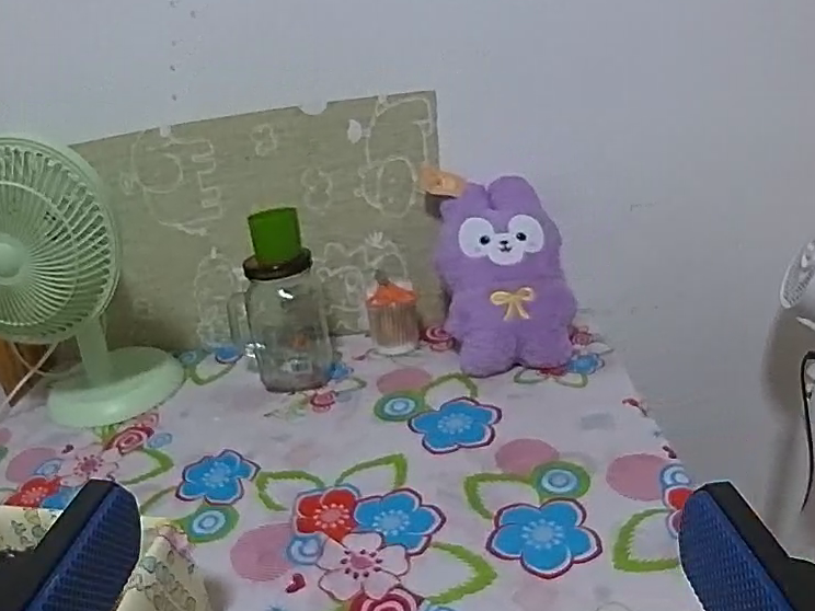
Q1. Which side of the green cap at (276, 232), left or right from the camera's view, can a gripper come in from sideways with no risk of bumping the purple plush toy?
A. right
B. left
A1. B

Q2. Sliding the camera sideways to centre the mint green desk fan, which way should it move, left or right?
A. right
B. left
A2. B

Q3. If this photo were flipped left-to-right, would the green cap at (276, 232) be to the left or right of the purple plush toy?
A. right
B. left
A3. A

Q4. Would nudging the camera rightward bring the mint green desk fan closer to the middle of the view?
A. yes
B. no
A4. B

